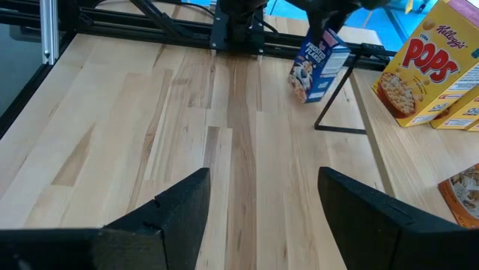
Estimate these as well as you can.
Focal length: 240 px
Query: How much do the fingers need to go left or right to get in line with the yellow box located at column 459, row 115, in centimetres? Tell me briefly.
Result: About 24 centimetres to the right.
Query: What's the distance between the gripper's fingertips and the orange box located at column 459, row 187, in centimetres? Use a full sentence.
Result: The orange box located at column 459, row 187 is 24 centimetres away.
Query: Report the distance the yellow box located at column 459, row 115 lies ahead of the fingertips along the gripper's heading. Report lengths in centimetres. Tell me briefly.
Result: 18 centimetres more.
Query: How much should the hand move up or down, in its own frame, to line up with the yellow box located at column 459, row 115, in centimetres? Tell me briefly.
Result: It's 2 centimetres down in the gripper's frame.
